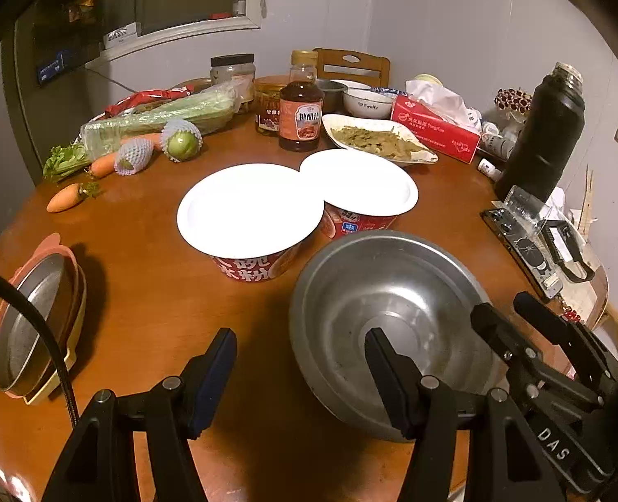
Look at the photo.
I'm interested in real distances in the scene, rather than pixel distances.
[request] distance from the point at (428, 99) to the point at (192, 284)? Tell me briefly.
[reply] They're about 0.499 metres apart.
[request] Report the depth value at the point at (475, 101). Tell me briefly.
[reply] Roughly 0.652 metres from the viewpoint.
[request] Is the point at (322, 434) farther from the camera than the point at (290, 176), or is it the other way around? Tell me briefly.
[reply] The point at (290, 176), by depth.
[request] So is the point at (192, 284) further from the camera than 0.3 metres, would you say? Yes or no?
[reply] no
[request] The point at (503, 199) or the point at (359, 444), farther from camera? Tell me briefly.
[reply] I think the point at (503, 199).
[request] Compute the norm of the vector from the point at (290, 176) to the point at (475, 101). Tell me briefly.
[reply] Roughly 0.910 metres in a straight line.
